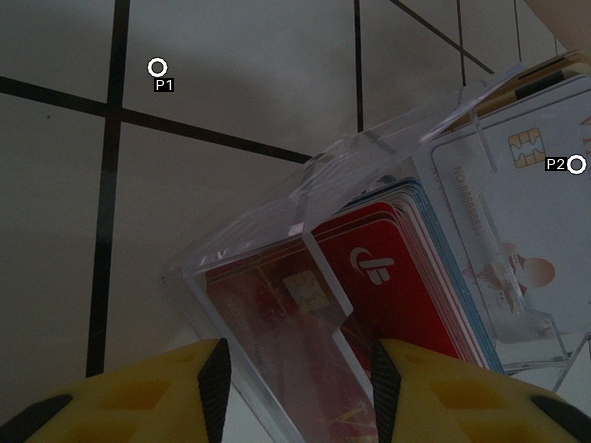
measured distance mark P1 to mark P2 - 13.2 cm.
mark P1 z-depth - 10.8 cm.
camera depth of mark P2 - 11.3 cm.
